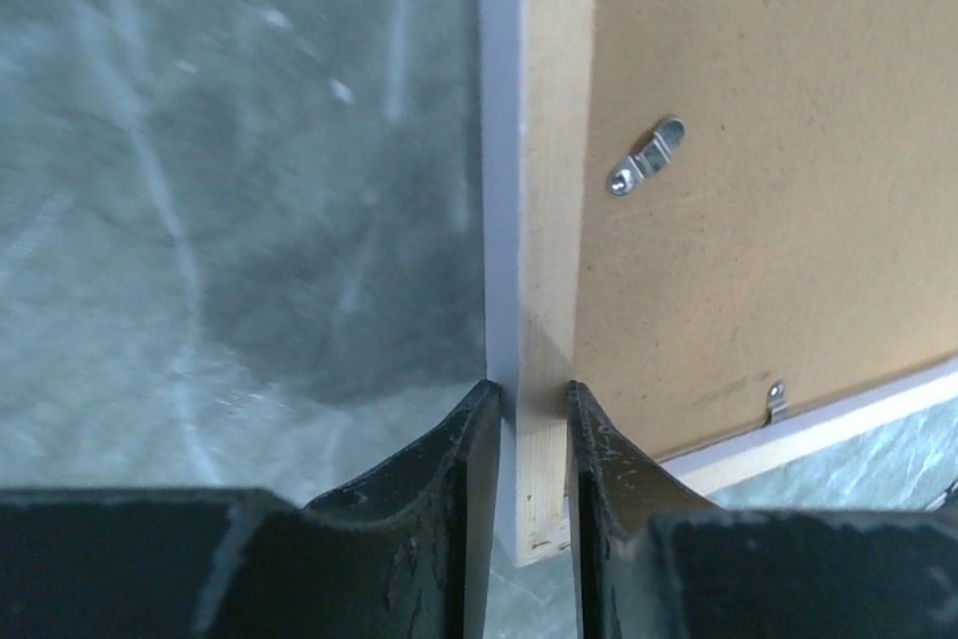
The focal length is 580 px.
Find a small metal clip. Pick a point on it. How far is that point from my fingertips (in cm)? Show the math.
Where the fingertips would meet: pixel (535, 390), depth: about 14.9 cm
Small metal clip: pixel (644, 163), depth: about 14.5 cm
Forward = object depth - fingertip depth = 14.5 - 14.9 = -0.4 cm
Right of the fingertips: about 2.8 cm
Down from the fingertips: about -5.8 cm
Total distance = sqrt(forward^2 + right^2 + down^2) = sqrt((-0.4)^2 + 2.8^2 + (-5.8)^2) = 6.5 cm
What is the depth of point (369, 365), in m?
0.14
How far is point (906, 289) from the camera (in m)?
0.23
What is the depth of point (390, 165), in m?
0.12
